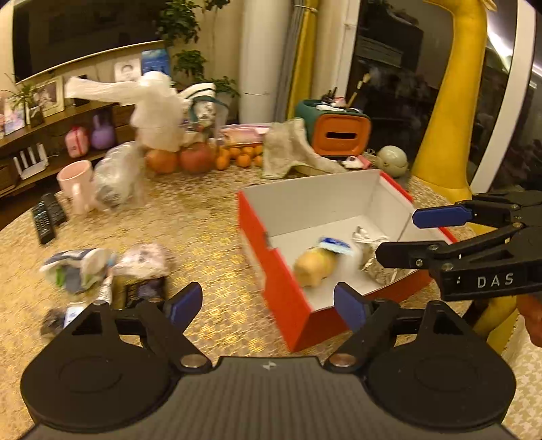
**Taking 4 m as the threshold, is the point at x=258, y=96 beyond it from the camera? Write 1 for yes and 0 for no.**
0

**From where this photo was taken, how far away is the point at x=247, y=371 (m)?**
0.056 m from the camera.

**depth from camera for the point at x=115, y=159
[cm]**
Estimated at 46.7 cm.

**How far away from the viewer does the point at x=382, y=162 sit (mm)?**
About 630 mm from the camera.

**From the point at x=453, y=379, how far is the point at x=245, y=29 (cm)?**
The distance is about 191.2 cm.

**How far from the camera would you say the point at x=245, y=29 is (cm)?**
I'd say 135.2 cm.

